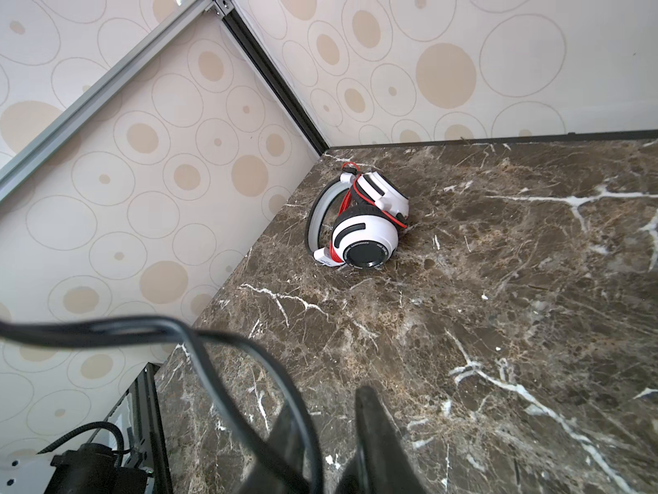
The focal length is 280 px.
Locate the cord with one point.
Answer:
(208, 375)

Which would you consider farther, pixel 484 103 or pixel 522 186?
pixel 484 103

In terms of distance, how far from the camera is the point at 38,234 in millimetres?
544

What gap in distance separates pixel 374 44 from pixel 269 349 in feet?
1.766

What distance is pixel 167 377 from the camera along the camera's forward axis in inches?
24.57

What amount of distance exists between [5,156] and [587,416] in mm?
880

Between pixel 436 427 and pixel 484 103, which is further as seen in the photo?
pixel 484 103

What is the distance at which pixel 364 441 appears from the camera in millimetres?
72

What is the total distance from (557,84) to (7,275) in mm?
968

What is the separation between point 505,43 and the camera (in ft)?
1.210

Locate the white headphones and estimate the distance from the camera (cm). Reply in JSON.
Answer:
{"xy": [363, 231], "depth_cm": 37.8}

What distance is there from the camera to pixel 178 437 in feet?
1.622

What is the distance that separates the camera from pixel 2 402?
56.8 cm

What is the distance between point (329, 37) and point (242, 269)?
514 mm

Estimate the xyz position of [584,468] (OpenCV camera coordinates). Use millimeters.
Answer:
(194, 157, 210)

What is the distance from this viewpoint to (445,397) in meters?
0.289

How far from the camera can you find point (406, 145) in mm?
594

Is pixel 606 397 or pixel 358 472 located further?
pixel 606 397

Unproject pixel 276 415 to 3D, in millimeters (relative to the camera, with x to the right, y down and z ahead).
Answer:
(-75, 225, 398)
